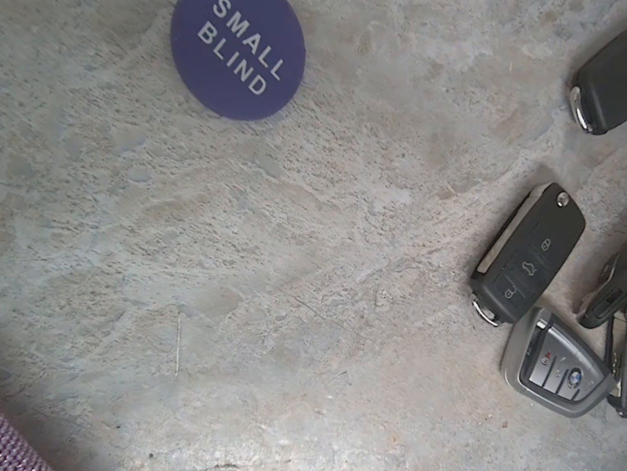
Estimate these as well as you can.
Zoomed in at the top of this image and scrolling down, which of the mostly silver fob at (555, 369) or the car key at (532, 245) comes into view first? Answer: The car key
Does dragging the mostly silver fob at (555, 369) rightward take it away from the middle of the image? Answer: Yes
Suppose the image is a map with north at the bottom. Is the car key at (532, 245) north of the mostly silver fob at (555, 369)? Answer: No
